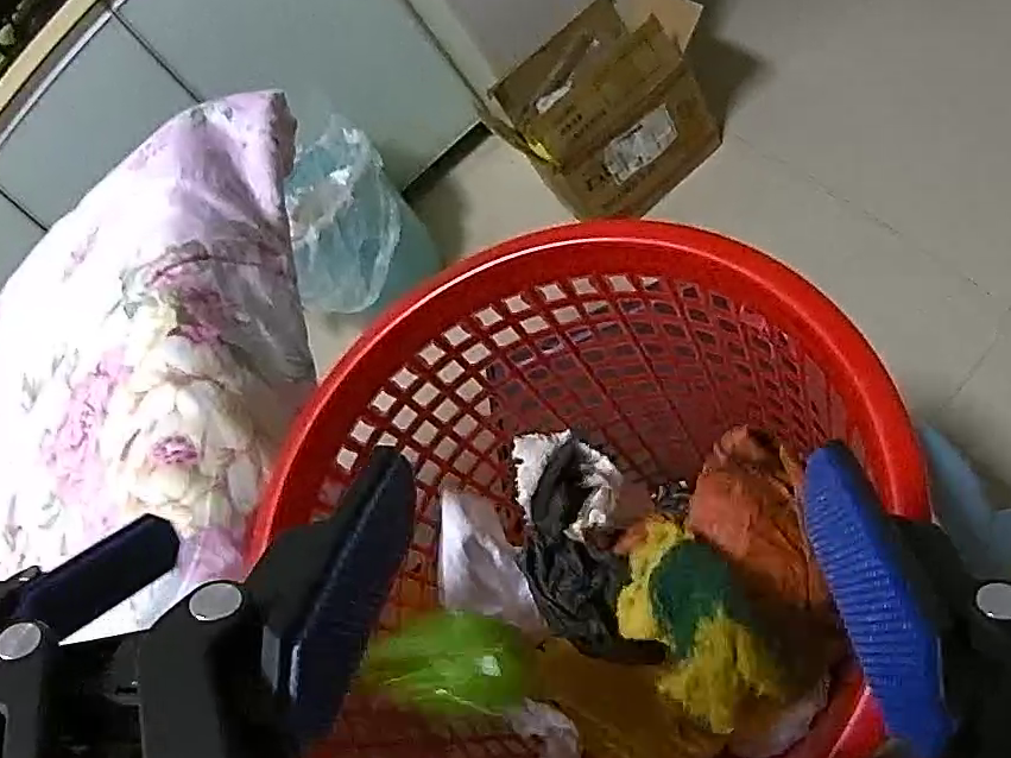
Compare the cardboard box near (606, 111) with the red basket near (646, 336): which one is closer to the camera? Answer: the red basket
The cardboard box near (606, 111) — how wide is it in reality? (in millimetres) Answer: 290mm
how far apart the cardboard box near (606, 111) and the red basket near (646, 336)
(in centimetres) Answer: 81.1cm
